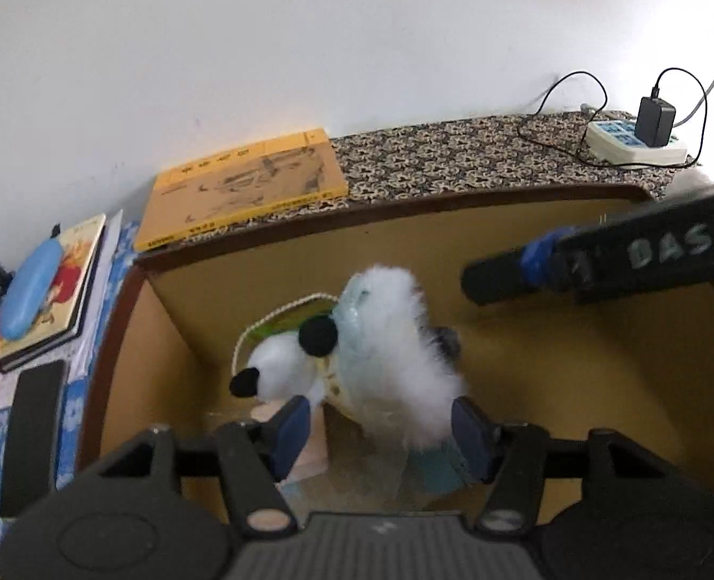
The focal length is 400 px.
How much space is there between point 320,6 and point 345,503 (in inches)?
20.90

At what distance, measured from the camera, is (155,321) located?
0.667 ft

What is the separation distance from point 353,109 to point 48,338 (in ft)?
1.587

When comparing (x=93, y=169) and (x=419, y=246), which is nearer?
(x=419, y=246)

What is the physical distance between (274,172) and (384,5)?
10.70 inches

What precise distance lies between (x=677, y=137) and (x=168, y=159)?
76.2 cm

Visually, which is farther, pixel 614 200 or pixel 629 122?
pixel 629 122

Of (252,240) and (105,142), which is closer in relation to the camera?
(252,240)

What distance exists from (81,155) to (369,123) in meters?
0.437

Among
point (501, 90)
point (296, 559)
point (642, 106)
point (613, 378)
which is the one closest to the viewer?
point (296, 559)

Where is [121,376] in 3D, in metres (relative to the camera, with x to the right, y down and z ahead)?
(-0.111, 0.039, 0.160)

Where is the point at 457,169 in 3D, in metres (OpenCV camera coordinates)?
(0.116, -0.143, 0.446)

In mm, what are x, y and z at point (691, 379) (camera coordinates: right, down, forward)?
(208, 54, 179)

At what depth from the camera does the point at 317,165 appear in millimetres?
458

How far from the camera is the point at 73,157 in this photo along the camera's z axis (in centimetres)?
45.5

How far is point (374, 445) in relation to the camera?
20.8 cm

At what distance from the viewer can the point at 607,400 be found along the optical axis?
0.712 ft

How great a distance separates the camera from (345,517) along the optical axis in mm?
59

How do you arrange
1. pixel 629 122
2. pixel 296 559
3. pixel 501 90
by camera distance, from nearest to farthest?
pixel 296 559
pixel 629 122
pixel 501 90

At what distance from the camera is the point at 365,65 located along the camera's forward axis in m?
0.486

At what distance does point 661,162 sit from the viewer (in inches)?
16.47

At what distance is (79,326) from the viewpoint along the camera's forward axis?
340 mm

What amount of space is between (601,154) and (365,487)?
1.666ft
